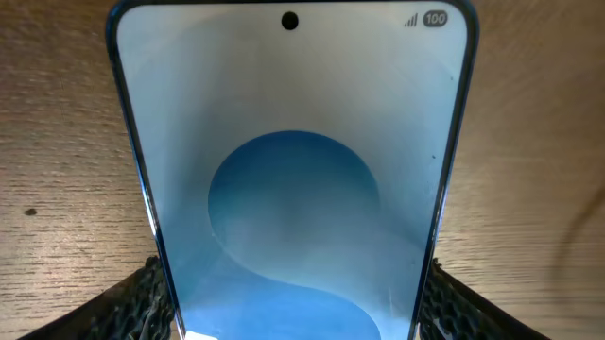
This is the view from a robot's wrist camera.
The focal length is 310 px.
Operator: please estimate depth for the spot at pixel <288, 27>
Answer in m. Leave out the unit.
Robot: 0.062
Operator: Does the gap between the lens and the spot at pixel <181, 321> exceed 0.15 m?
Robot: no
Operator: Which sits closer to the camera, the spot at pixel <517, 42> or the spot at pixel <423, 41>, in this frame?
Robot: spot at pixel <423, 41>
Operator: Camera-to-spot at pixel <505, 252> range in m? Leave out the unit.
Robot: 0.144
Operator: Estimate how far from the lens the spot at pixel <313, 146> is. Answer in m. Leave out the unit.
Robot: 0.072
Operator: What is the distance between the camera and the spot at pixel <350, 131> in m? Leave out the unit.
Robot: 0.071
